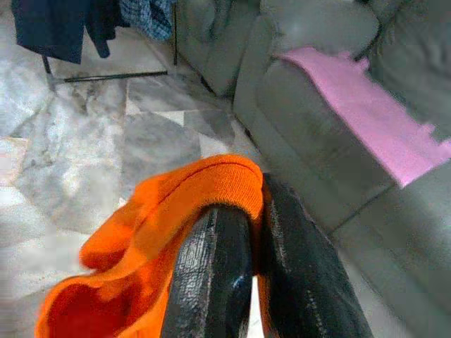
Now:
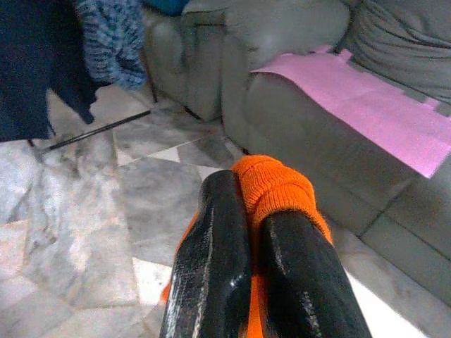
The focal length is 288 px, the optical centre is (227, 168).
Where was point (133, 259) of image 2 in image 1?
[120, 199]
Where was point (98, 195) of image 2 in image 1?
[100, 135]
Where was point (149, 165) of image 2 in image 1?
[153, 121]
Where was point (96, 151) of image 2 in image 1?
[107, 94]
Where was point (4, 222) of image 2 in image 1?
[7, 135]
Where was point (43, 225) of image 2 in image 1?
[42, 148]
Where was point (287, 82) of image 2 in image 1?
[302, 72]
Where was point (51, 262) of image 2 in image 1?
[44, 182]
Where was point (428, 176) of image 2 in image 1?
[403, 186]
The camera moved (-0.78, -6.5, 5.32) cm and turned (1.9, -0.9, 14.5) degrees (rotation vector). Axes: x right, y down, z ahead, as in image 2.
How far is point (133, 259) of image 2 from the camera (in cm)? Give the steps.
Match in image 1: (120, 199)
Lens distortion: small
With the camera's turn undone = (120, 199) rotated by (-1.9, 0.9, -14.5) degrees = (137, 234)
Disparity in y = 234 − 259 = -25 px
Pixels from centre = 234 − 168 = 66 px
Depth = (focal length × move down − pixels from centre × move ahead) / disparity = (288 × (-6.5) − 66 × 5.32) / (-25) = (-1872 − 351.12) / (-25) = -2223.12 / (-25) = 88.9 cm
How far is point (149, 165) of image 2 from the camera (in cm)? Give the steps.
Match in image 1: (153, 121)
Lens distortion: small
With the camera's turn undone = (153, 121) rotated by (-1.9, 0.9, -14.5) degrees = (150, 150)
Disparity in y = 150 − 165 = -15 px
Pixels from centre = 150 − 168 = -18 px
Depth = (focal length × move down − pixels from centre × move ahead) / disparity = (288 × (-6.5) − (-18) × 5.32) / (-15) = (-1872 − (-95.76)) / (-15) = -1776.24 / (-15) = 118.4 cm
